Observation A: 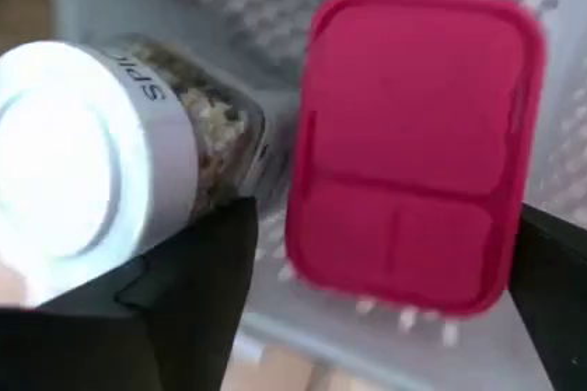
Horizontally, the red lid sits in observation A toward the right.
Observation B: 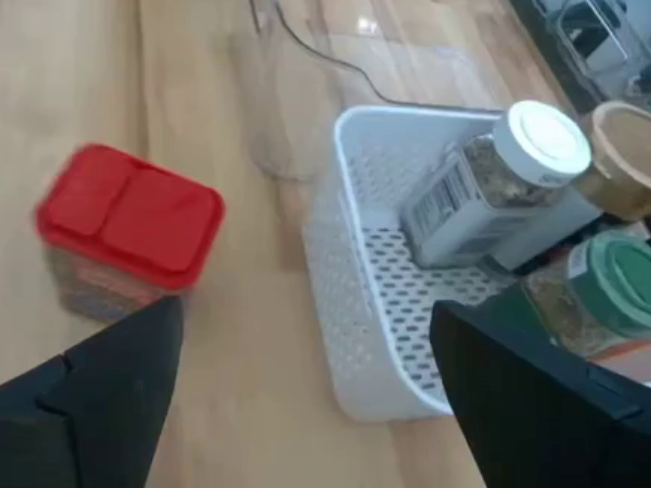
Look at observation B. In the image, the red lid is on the left.
